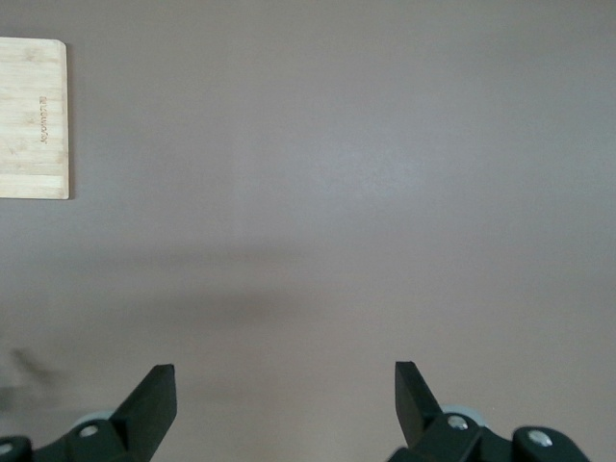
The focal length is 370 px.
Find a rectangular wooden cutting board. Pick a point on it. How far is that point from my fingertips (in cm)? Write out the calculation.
Where the fingertips would meet: pixel (285, 368), depth ≈ 16.4 cm
Rectangular wooden cutting board: pixel (33, 63), depth ≈ 56.0 cm
Forward = object depth - fingertip depth = 56.0 - 16.4 = 39.6 cm
Right of the fingertips ≈ -41.0 cm
Down from the fingertips ≈ -31.7 cm
Distance = sqrt(forward^2 + right^2 + down^2) = sqrt(39.6^2 + (-41.0)^2 + (-31.7)^2) = 65.2 cm
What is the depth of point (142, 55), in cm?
57.2
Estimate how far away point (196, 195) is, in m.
0.593
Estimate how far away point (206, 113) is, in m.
0.581
